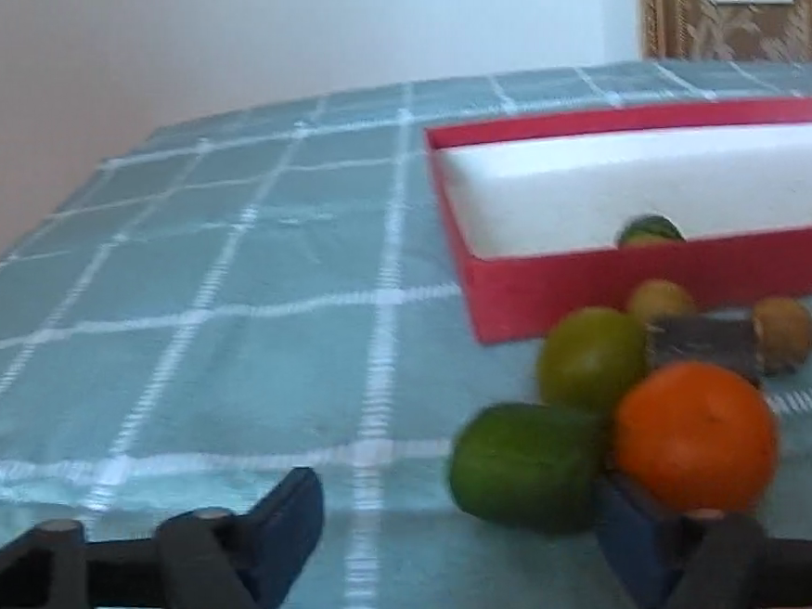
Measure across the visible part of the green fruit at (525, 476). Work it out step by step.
Physical span ≈ 3.0 cm
Edges: (519, 525), (535, 405)
Apparent span = √((535 - 519)² + (525 - 405)²) = 121 px
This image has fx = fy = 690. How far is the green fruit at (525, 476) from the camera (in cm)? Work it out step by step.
Distance from the camera = focal length × physical span / apparent span = 690 × 3.0 / 121 = 17.1 cm
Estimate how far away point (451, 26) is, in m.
0.921
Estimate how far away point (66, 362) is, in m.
0.277
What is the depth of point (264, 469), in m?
0.208
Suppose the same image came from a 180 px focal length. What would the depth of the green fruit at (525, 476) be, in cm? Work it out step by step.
Distance from the camera = focal length × physical span / apparent span = 180 × 3.0 / 121 = 4.5 cm
